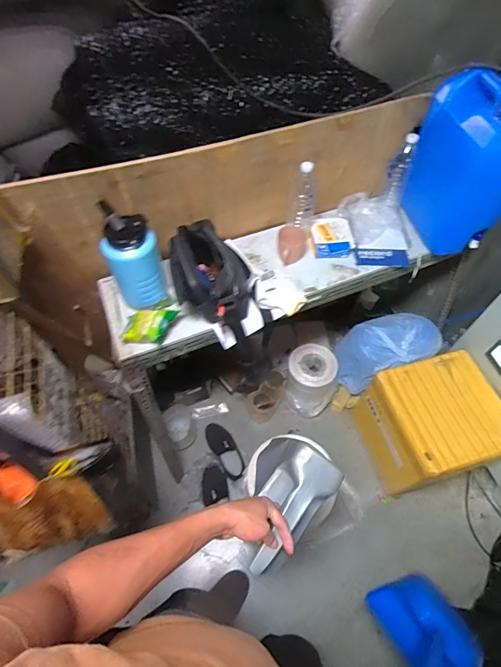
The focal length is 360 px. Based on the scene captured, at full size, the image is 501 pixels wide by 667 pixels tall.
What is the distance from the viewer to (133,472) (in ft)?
4.465

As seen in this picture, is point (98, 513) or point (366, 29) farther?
point (366, 29)

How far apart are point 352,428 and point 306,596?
26.90 inches

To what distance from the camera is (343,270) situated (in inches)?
44.30

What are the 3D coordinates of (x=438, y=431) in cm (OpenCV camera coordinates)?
(64.9, 34.0, 126.1)

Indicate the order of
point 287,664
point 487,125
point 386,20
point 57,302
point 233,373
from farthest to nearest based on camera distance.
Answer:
1. point 233,373
2. point 386,20
3. point 57,302
4. point 487,125
5. point 287,664

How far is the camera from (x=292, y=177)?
1.048 metres

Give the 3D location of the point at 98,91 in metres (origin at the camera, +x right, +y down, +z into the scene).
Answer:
(-0.566, -0.904, 1.360)

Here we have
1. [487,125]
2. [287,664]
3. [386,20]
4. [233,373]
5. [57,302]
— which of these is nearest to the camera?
[287,664]

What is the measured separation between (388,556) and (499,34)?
2062 millimetres

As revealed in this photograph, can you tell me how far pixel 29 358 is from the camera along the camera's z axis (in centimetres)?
69.2

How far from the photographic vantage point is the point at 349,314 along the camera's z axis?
186.0cm

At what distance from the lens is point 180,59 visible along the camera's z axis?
1305 mm

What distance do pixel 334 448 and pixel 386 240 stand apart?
0.956 m

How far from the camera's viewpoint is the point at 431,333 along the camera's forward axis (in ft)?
4.846

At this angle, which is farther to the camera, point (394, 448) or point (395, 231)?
point (394, 448)

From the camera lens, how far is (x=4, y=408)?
0.521 m

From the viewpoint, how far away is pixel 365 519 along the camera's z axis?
153.7cm

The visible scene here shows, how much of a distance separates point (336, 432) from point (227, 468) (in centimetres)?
52.5

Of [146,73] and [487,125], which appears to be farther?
[146,73]

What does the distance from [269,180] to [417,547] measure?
1542mm

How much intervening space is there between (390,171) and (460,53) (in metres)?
0.684

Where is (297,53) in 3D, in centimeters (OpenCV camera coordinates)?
(17.7, -105.2, 136.9)
